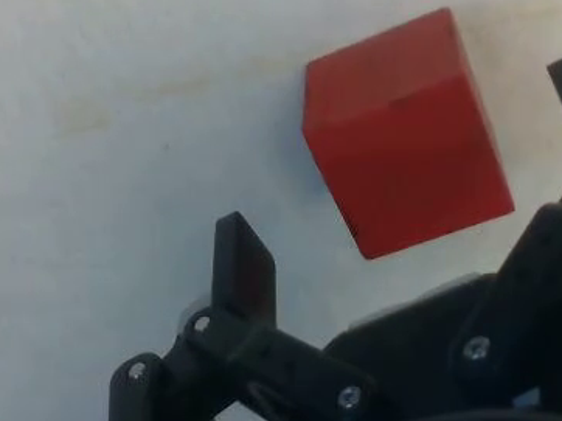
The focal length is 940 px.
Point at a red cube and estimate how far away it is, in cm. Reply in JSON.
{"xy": [399, 140], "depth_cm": 26.3}
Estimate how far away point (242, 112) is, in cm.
31.6
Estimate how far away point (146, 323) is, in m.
0.372
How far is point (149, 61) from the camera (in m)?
0.307
